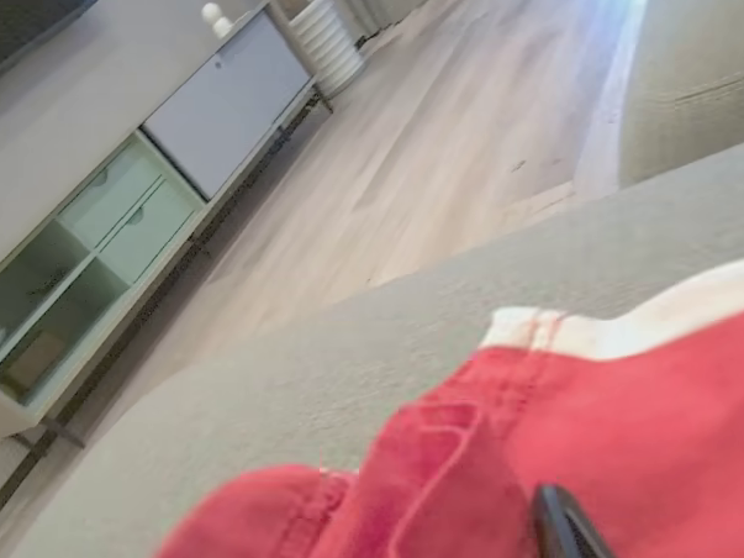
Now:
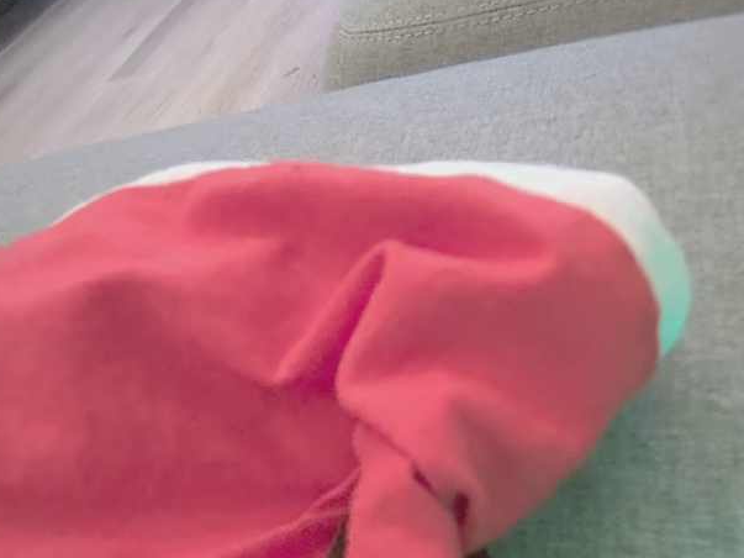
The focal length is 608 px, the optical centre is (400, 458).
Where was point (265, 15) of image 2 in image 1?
[483, 123]
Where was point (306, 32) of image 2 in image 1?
[526, 128]
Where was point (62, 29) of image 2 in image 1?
[305, 180]
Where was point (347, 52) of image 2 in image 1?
[666, 121]
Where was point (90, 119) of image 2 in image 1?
[340, 248]
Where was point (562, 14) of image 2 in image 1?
out of view
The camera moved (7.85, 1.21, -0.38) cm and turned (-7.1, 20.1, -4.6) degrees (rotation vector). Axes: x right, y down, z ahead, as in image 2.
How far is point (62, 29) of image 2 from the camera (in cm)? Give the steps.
In image 1: (305, 180)
Lens distortion: too large to triangulate
Depth by eye ≈ 184.4 cm
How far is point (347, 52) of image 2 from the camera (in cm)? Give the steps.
In image 1: (666, 121)
Lens distortion: small
With the camera's turn undone = (666, 121) rotated by (7.1, -20.1, 4.6) degrees = (476, 67)
Parallax in x = 476 − 347 = 129 px
Pixels from centre = 476 − 400 = 76 px
Depth = (focal length × move right − pixels from centre × move ahead) / parallax = (608 × 7.85 − 76 × (-0.38)) / 129 = (4772.8 − (-28.88)) / 129 = 4801.68 / 129 = 37.2 cm
